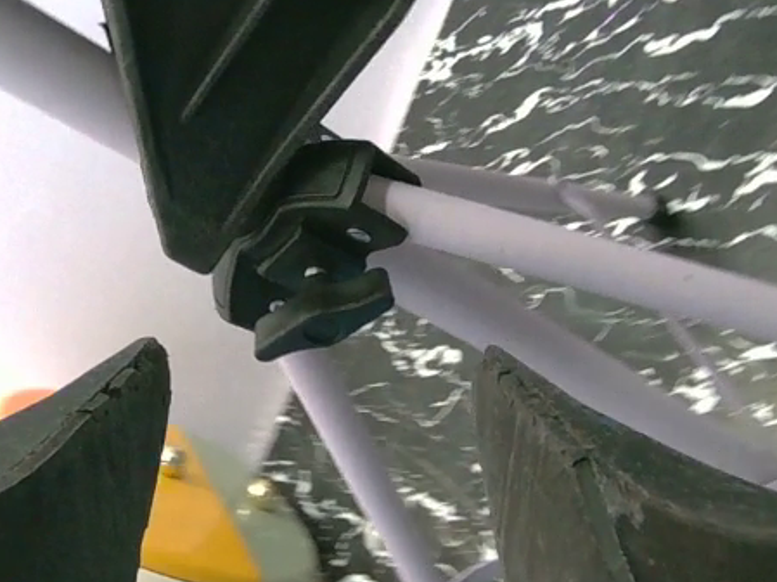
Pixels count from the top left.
The black leg hub at (305, 267) is located 3.4 cm from the end effector's fingertips.
